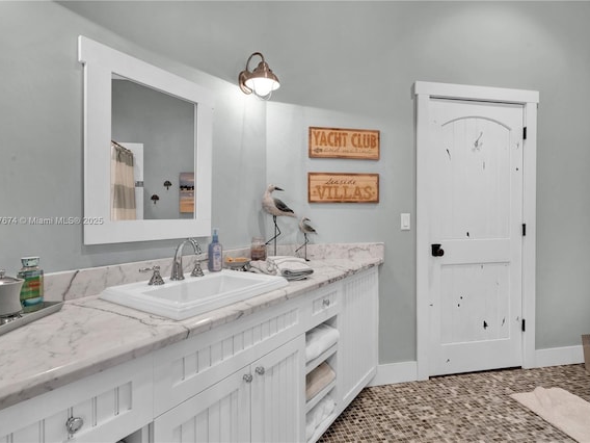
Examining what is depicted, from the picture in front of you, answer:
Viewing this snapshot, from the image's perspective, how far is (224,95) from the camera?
76.6 inches

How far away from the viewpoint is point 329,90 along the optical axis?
89.3 inches

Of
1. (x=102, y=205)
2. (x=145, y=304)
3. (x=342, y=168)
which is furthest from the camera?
(x=342, y=168)

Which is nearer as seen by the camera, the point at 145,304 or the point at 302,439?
the point at 145,304

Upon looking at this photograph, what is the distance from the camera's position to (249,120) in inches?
82.8

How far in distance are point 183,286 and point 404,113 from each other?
1.95m

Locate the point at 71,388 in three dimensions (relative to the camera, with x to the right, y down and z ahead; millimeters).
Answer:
(-489, 364, 700)

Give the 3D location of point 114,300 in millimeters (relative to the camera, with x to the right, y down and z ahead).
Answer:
(-678, 295, 1202)

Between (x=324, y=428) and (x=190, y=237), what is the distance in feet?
4.05

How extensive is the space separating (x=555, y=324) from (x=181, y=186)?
3103 millimetres

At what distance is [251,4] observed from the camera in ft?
6.68

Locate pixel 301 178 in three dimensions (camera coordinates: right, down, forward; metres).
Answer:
(0.05, -0.31, 2.25)

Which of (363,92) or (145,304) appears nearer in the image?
(145,304)

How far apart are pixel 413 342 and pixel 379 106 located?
1.79 meters

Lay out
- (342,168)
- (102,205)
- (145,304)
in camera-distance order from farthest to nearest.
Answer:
(342,168)
(102,205)
(145,304)

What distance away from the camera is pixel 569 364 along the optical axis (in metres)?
2.57

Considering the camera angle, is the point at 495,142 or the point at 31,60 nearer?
the point at 31,60

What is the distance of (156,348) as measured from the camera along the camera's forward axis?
0.83 meters

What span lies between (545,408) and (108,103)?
2995mm

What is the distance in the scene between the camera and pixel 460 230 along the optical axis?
2413mm

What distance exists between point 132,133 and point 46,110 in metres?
0.32

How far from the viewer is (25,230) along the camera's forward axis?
1.15 m

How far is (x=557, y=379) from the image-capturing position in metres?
2.34
